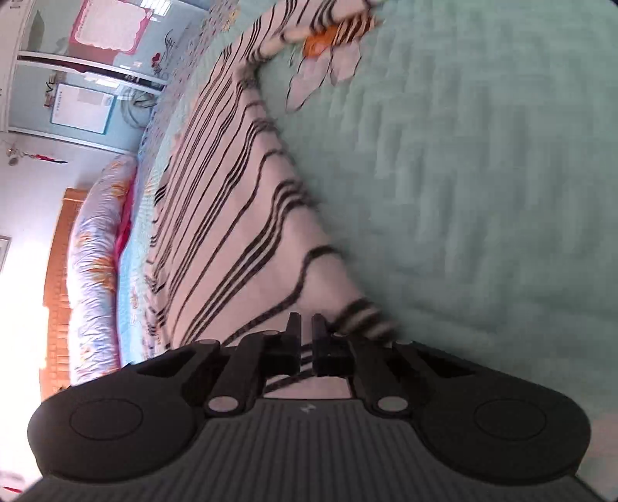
[INFO] camera range to point (528, 276) (inches): 4
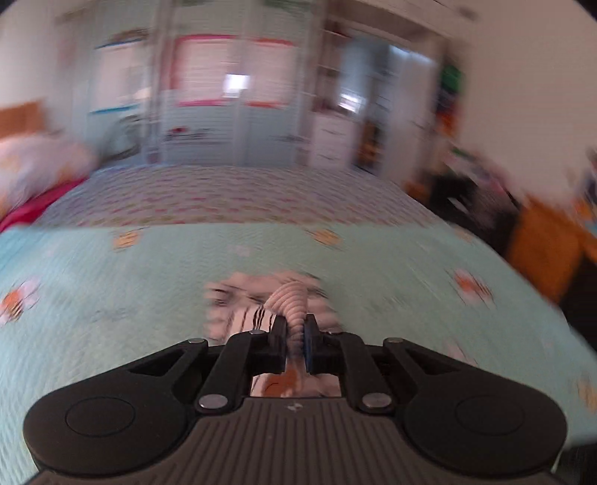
[INFO] camera range to point (60, 199) (inches): 34
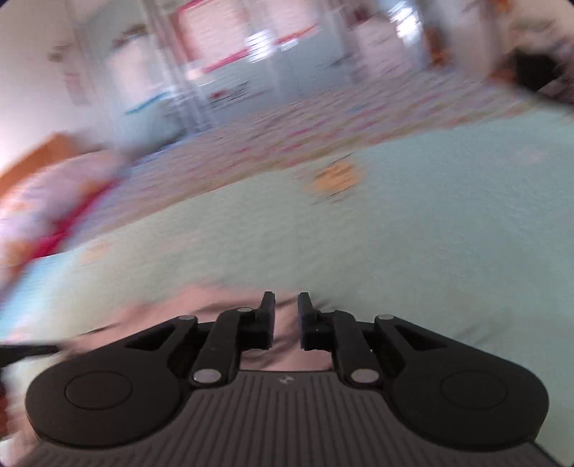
[INFO] camera range to point (426, 280) (inches): 7
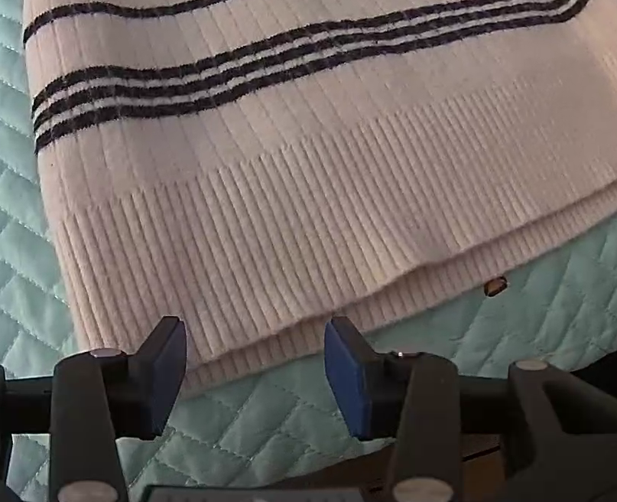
[INFO] camera range to point (186, 168) (inches): 7
